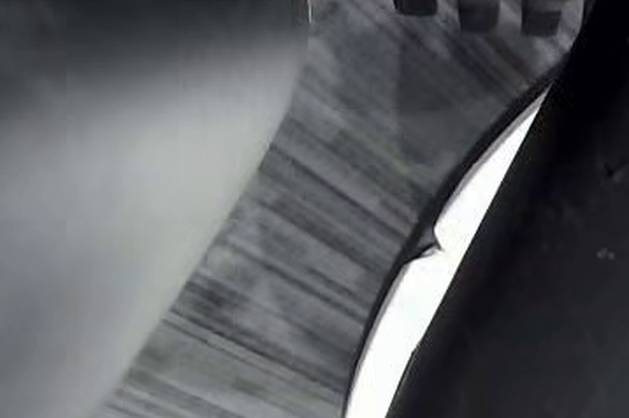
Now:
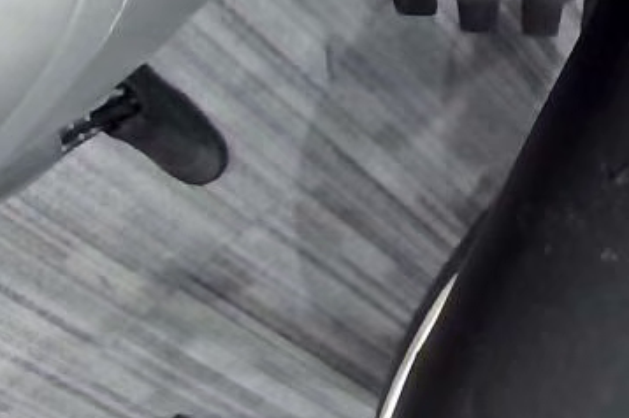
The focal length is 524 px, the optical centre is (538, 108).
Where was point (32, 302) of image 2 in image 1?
out of view
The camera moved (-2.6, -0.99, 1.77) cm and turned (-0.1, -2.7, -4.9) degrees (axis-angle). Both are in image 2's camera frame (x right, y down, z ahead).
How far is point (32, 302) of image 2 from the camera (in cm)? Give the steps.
Match in image 1: out of view, so can't triangulate
Estimated depth ≈ 57.6 cm
